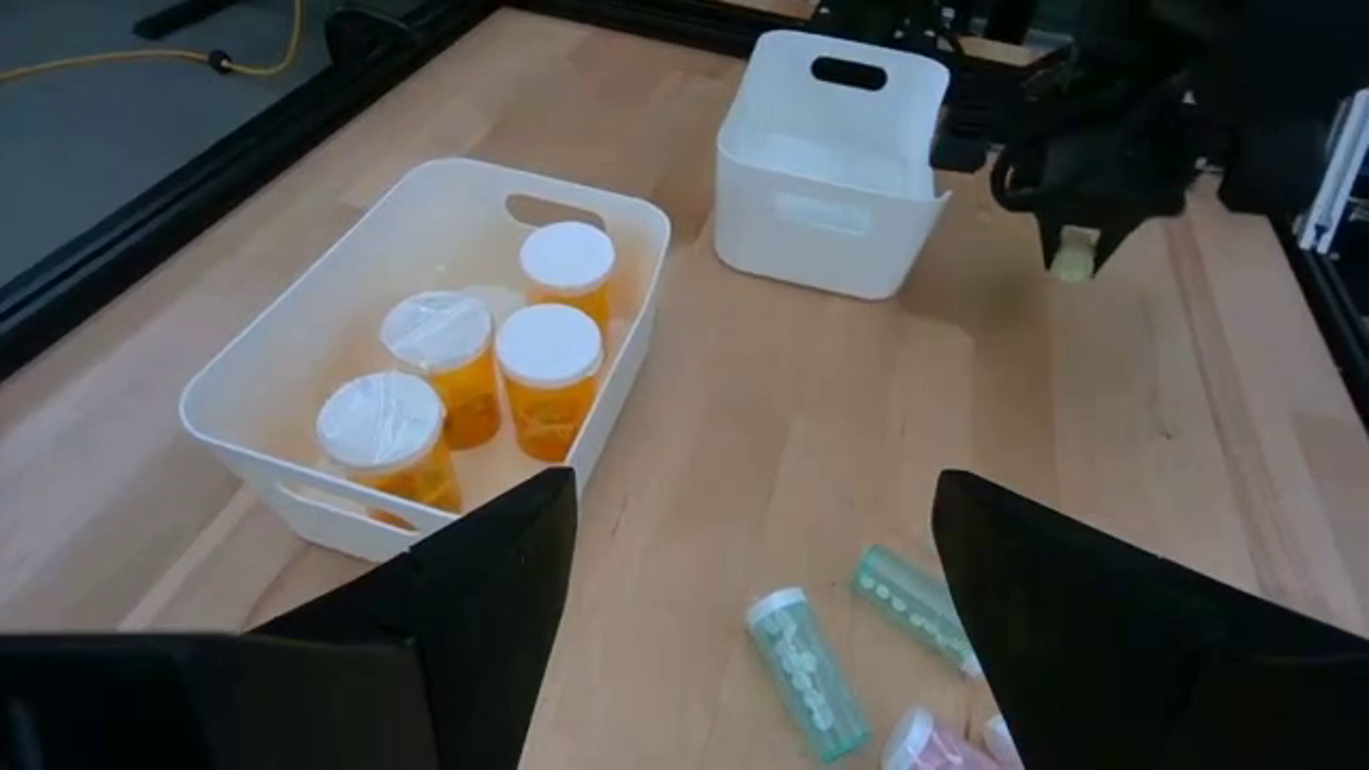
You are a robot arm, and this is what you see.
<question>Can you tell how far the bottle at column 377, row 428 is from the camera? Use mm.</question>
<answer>257 mm</answer>
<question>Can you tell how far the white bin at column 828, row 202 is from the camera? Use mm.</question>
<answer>398 mm</answer>
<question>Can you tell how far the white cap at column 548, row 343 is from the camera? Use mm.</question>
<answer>296 mm</answer>
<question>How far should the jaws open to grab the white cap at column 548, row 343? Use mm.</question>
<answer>44 mm</answer>
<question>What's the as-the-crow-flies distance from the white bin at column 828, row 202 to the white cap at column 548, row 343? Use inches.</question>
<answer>7.7 in</answer>
